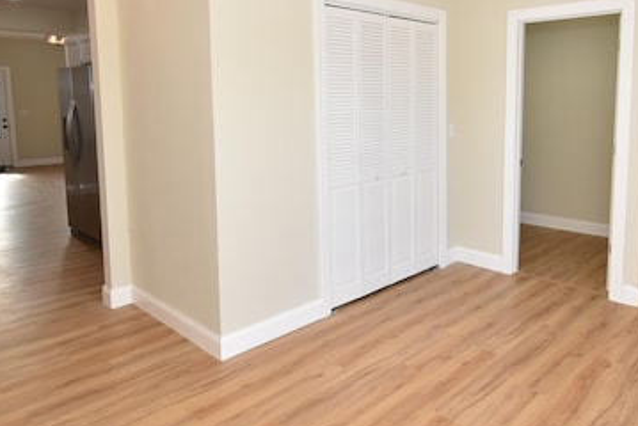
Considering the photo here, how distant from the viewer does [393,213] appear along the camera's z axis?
3.86 meters

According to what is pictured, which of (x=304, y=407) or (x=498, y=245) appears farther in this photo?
(x=498, y=245)

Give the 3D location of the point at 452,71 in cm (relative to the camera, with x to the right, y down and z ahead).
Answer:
(113, -119, 406)

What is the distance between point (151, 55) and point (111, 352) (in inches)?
68.7

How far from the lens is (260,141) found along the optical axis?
2.96 metres

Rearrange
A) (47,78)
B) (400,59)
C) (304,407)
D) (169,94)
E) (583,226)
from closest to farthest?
1. (304,407)
2. (169,94)
3. (400,59)
4. (583,226)
5. (47,78)

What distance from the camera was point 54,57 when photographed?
11.4 metres

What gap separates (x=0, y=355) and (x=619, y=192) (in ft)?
12.9

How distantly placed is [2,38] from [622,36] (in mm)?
11336

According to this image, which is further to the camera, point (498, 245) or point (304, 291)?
point (498, 245)

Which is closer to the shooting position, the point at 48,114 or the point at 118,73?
the point at 118,73

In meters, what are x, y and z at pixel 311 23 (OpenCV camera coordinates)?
(-0.03, -1.16, 3.05)

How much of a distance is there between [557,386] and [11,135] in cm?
1153

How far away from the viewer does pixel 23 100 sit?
11.2 m

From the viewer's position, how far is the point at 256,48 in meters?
2.84

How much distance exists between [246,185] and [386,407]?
1365 mm

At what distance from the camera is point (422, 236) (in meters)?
4.13

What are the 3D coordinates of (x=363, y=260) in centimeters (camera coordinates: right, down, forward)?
(34, 32, 371)

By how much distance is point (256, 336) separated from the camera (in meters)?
3.17

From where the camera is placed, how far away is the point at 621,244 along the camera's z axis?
336 cm

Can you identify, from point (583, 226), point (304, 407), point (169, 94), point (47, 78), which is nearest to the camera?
point (304, 407)

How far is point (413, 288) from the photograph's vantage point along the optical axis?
392 cm

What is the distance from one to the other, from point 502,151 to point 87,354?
3103 millimetres
